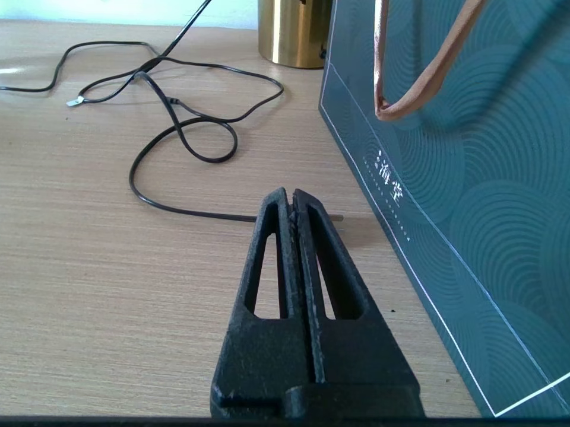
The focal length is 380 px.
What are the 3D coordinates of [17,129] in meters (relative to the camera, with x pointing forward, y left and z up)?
(0.370, 0.273, 0.086)

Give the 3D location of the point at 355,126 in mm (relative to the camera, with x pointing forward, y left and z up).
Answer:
(325, -59, 73)

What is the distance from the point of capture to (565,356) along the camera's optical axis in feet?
0.534

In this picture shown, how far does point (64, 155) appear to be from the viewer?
34.7 centimetres

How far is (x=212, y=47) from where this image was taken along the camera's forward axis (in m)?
0.506

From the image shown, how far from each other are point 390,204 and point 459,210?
78mm

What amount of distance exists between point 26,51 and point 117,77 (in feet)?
0.530

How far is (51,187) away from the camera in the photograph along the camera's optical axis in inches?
12.49

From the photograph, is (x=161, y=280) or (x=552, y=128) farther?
(x=161, y=280)

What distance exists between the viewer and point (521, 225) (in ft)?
0.570

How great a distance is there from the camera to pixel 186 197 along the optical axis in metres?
0.318

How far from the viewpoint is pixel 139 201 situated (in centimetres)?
31.2

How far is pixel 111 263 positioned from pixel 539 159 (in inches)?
10.23

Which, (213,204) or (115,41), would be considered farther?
(115,41)

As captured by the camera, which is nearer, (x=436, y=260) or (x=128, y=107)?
(x=436, y=260)

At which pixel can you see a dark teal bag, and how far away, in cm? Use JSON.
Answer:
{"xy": [500, 166], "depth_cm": 18.1}

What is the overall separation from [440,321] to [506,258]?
7.8cm

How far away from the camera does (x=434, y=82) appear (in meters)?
0.179
